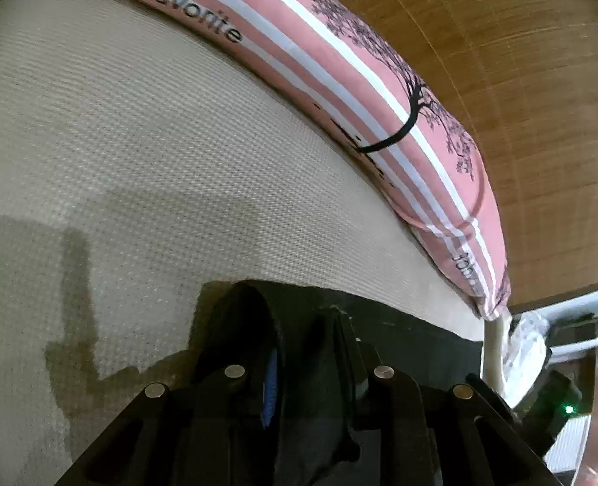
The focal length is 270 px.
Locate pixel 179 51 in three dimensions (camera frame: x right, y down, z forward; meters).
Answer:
(-0.072, -0.115, 0.116)

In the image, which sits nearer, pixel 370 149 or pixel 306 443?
pixel 306 443

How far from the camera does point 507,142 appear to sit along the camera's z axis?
1.025ft

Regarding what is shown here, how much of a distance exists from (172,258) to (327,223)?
0.107m

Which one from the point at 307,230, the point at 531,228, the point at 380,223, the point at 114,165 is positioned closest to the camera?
the point at 114,165

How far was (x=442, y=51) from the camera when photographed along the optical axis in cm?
23.3

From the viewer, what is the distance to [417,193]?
216 millimetres

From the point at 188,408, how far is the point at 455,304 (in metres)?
0.454

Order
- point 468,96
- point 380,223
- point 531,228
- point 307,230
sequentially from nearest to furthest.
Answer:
point 307,230
point 380,223
point 468,96
point 531,228

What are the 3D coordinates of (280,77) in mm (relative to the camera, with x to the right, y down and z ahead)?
(-12, -106, 147)

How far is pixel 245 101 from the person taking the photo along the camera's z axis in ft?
0.479

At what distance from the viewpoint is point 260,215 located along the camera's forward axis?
143 mm

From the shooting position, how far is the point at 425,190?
0.211 m

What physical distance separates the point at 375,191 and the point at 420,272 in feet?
0.400

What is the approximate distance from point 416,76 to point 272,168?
15.2 centimetres

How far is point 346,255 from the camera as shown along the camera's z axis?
18.9cm

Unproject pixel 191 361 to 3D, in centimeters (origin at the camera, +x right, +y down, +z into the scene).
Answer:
(-4.8, 5.2, 10.2)

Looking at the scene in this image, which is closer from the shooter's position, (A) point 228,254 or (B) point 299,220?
(A) point 228,254

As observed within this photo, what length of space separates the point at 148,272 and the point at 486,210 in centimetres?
32.3

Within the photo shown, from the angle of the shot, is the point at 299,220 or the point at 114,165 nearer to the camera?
the point at 114,165

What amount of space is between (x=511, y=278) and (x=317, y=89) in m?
0.845

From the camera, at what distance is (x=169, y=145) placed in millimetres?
111

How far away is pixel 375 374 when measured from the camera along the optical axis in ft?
0.240
